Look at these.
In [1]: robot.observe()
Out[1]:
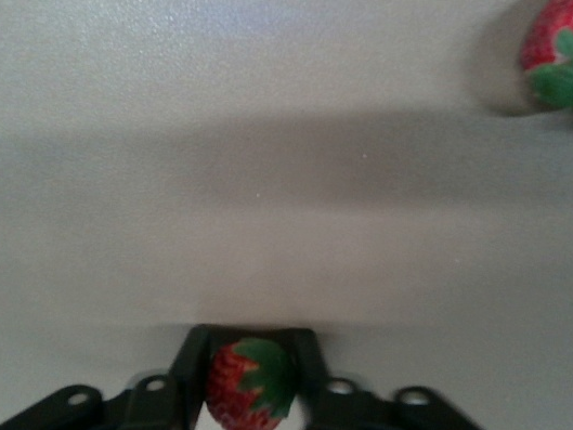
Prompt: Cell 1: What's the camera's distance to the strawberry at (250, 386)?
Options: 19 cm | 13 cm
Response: 13 cm

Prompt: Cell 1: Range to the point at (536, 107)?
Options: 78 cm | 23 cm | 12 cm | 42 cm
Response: 12 cm

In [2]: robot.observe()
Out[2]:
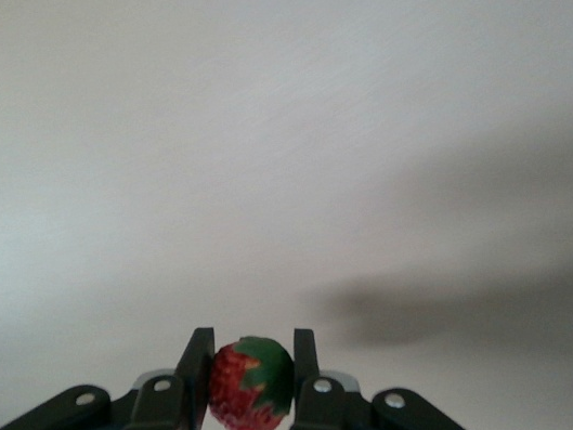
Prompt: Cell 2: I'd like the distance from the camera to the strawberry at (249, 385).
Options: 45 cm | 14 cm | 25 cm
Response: 14 cm

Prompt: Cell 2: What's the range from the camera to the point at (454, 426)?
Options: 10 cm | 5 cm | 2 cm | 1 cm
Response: 10 cm

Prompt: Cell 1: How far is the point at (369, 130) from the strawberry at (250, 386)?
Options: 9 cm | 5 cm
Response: 9 cm

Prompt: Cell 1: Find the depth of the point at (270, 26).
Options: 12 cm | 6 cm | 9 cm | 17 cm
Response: 12 cm

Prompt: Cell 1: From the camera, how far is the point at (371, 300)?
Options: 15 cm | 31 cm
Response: 15 cm

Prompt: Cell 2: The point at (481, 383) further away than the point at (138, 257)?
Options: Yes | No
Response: No

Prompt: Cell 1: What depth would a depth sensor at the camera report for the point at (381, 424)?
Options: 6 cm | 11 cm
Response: 11 cm

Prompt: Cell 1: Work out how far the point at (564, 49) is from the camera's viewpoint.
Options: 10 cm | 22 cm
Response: 10 cm

